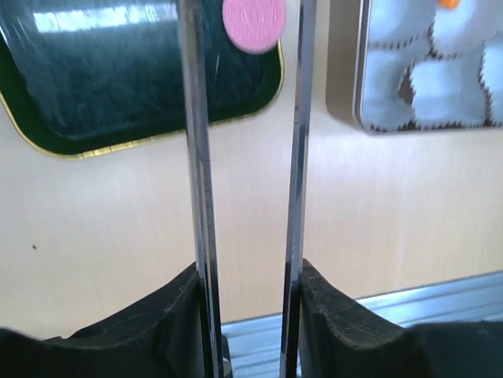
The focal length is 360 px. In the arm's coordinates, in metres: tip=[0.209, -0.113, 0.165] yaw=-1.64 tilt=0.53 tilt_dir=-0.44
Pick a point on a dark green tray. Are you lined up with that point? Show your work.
Dark green tray: at (85, 72)
Where the gripper would land: (221, 171)
Gap right in the picture ≈ -0.087 m
Gap up in the picture ≈ 0.076 m
Picture right, in the arm's axes = (cos(yaw), sin(yaw)) = (cos(-1.64), sin(-1.64)) = (-0.069, -0.998)
Picture up, in the arm's axes = (-sin(yaw), cos(yaw)) = (0.998, -0.069)
Move = gap right · picture right + gap up · picture up = -0.087 · (-0.069, -0.998) + 0.076 · (0.998, -0.069) = (0.082, 0.082) m
Goal = tip + move = (0.209, -0.113) + (0.082, 0.082) = (0.291, -0.031) m
Length of the move = √(0.082² + 0.082²) = 0.116 m
Lined up (within 0.02 m)? 0.116 ≥ 0.02, so no
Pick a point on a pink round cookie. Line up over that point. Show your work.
Pink round cookie: at (253, 22)
Where the gripper would land: (221, 171)
Gap right in the picture ≈ 0.024 m
Gap up in the picture ≈ 0.103 m
Picture right, in the arm's axes = (cos(yaw), sin(yaw)) = (cos(-1.64), sin(-1.64)) = (-0.069, -0.998)
Picture up, in the arm's axes = (-sin(yaw), cos(yaw)) = (0.998, -0.069)
Move = gap right · picture right + gap up · picture up = 0.024 · (-0.069, -0.998) + 0.103 · (0.998, -0.069) = (0.101, -0.031) m
Goal = tip + move = (0.209, -0.113) + (0.101, -0.031) = (0.310, -0.144) m
Length of the move = √(0.101² + (-0.031)²) = 0.106 m
Already lined up (within 0.02 m)? 0.106 ≥ 0.02, so no
